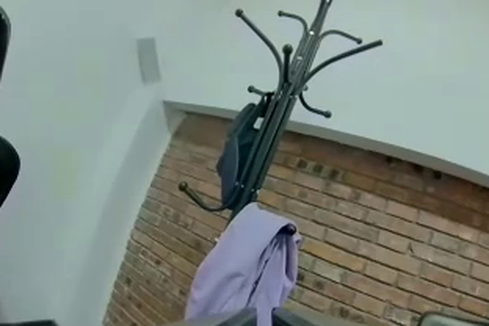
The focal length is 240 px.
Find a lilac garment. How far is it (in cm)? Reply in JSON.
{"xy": [246, 268], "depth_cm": 38.7}
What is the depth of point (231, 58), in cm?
100.1
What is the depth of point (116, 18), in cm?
82.6
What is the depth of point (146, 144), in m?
1.094
